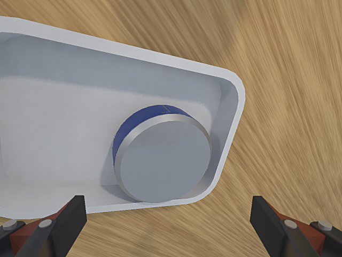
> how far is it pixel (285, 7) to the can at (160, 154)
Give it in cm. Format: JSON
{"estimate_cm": 18.1}
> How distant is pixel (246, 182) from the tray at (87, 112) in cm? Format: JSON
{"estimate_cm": 22.0}
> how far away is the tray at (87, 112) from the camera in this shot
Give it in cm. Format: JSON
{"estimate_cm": 14.7}
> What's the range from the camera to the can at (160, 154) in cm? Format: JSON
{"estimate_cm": 14.4}
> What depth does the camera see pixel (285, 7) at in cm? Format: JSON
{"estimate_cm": 17.5}
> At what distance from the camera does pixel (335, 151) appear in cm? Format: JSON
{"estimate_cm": 30.2}
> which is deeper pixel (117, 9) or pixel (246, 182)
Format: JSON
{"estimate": "pixel (246, 182)"}
